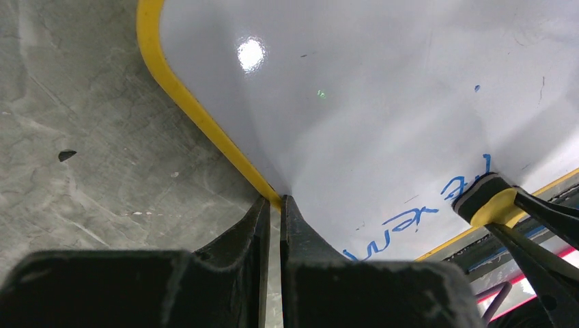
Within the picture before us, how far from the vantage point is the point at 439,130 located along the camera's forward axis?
0.521 feet

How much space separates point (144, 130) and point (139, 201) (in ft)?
0.118

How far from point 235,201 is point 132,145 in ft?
0.179

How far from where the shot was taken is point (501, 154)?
0.646 feet

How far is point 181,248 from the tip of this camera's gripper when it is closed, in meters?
0.056

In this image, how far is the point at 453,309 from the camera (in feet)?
0.100

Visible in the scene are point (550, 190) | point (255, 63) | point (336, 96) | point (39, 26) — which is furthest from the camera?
point (550, 190)

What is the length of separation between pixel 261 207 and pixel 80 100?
7.2 centimetres

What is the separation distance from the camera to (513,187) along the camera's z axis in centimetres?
20.8

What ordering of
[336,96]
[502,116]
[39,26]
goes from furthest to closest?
1. [502,116]
2. [336,96]
3. [39,26]

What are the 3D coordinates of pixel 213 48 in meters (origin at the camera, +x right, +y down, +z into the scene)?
(-0.024, -0.038, 0.094)

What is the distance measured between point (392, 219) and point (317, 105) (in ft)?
0.395

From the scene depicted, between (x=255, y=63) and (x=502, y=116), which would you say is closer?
(x=255, y=63)

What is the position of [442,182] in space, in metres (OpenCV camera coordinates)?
(0.102, 0.011, 0.195)

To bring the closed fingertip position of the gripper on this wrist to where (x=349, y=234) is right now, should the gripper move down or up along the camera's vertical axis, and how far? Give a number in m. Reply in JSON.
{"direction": "down", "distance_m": 0.028}

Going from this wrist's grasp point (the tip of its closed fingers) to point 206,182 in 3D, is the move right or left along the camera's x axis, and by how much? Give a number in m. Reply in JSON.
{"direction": "left", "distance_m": 0.030}

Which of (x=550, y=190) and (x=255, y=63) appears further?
(x=550, y=190)

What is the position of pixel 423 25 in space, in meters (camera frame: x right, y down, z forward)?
(0.052, -0.054, 0.113)

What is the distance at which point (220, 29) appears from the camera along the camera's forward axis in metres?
0.091

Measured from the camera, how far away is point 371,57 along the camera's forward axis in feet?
0.377

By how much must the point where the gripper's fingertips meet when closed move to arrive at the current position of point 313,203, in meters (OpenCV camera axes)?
(0.020, 0.004, 0.015)

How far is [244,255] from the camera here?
0.072m

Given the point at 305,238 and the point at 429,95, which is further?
the point at 429,95

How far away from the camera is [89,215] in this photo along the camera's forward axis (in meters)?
0.121

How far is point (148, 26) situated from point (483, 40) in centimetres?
13.4

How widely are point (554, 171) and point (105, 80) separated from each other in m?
0.319

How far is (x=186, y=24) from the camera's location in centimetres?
8.7
